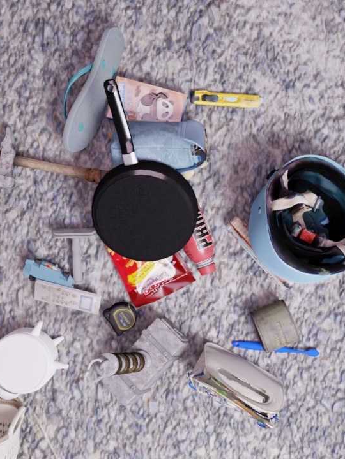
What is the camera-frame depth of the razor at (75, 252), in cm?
119.7
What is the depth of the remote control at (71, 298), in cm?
119.7
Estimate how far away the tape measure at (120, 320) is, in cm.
120.2
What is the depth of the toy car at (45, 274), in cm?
119.5
